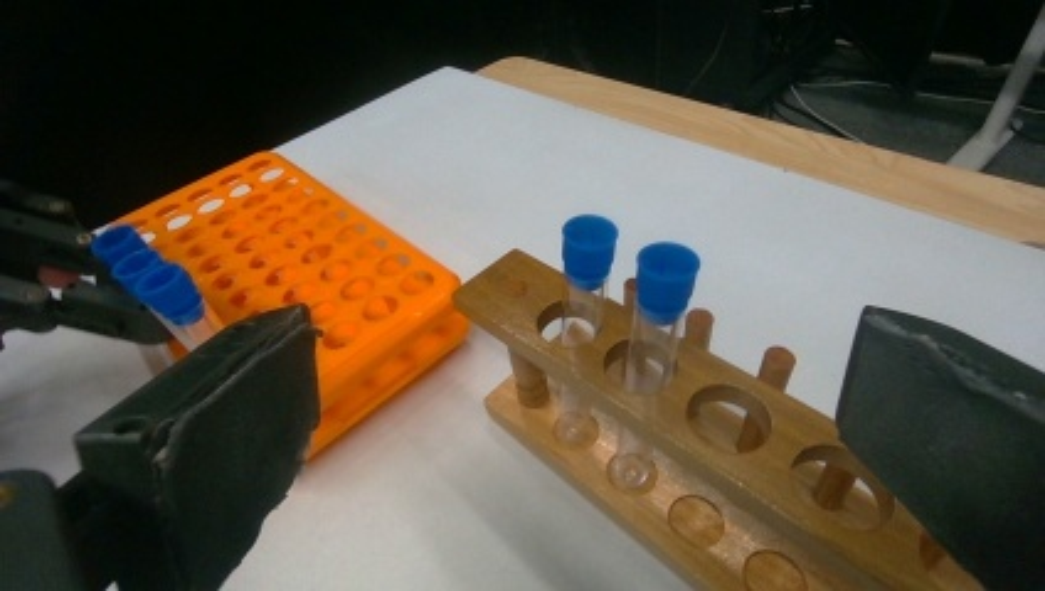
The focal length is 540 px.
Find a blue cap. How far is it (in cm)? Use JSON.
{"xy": [590, 230], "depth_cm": 15.7}
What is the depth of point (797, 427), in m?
0.14
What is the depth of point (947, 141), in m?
1.46
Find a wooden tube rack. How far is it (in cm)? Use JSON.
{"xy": [762, 513], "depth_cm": 13.5}
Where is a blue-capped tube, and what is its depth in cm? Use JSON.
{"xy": [669, 264], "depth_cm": 14.3}
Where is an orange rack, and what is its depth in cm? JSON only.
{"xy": [274, 242], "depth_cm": 31.3}
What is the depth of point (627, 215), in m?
0.36
